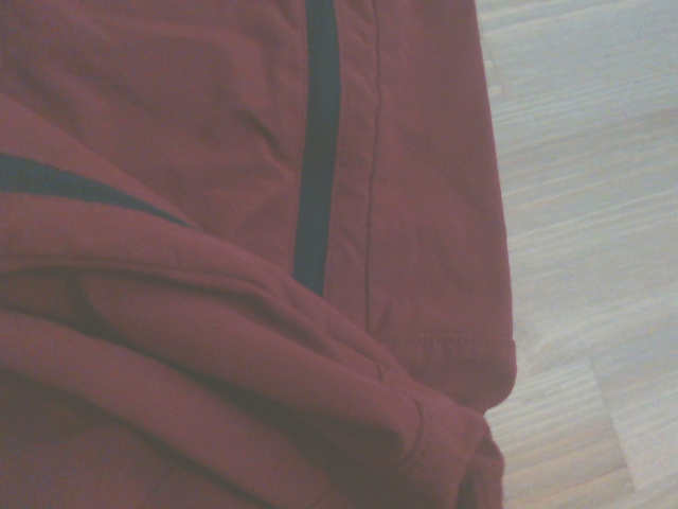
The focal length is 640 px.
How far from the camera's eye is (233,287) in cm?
17.1

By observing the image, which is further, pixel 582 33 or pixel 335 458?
pixel 582 33

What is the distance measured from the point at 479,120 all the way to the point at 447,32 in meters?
0.034

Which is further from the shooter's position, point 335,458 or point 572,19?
point 572,19

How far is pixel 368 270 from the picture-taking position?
0.197 meters

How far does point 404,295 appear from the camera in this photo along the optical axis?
0.651 feet

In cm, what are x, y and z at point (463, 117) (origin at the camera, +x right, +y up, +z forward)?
(4.3, 4.9, 21.8)

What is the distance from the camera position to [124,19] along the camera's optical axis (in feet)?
0.644

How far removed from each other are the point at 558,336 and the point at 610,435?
0.121 feet

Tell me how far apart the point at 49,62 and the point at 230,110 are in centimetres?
5.3

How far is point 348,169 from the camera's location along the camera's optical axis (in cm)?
20.2

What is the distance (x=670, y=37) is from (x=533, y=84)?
0.219 ft

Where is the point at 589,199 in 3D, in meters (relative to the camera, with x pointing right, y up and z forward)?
(0.090, 0.022, 0.230)

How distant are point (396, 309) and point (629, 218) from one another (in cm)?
9.9

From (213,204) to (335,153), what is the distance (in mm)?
42

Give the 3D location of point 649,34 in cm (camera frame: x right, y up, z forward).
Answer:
(12.1, 8.8, 24.9)

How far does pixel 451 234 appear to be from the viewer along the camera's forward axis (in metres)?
0.207

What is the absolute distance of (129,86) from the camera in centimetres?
19.2

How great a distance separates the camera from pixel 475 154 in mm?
215

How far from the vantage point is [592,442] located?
0.704ft
